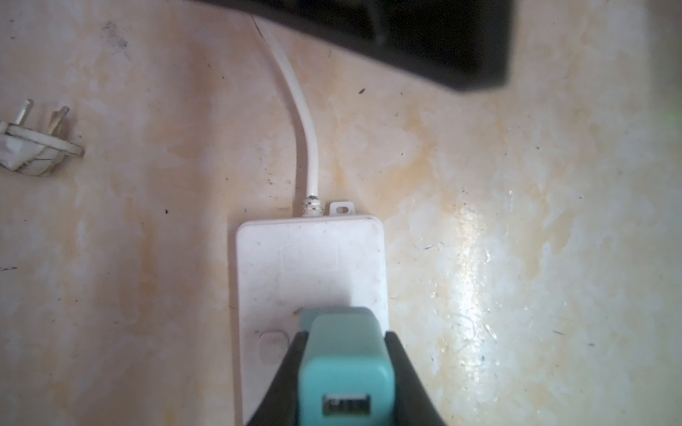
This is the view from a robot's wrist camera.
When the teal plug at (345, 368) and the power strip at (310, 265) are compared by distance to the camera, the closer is the teal plug.
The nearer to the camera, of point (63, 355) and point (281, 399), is point (281, 399).
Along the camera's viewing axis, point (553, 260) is 153 millimeters out.
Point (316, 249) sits 123 millimeters from the camera.
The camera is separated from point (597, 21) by 158 millimeters.
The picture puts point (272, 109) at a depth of 156 millimeters.
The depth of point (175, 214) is 154 millimeters.
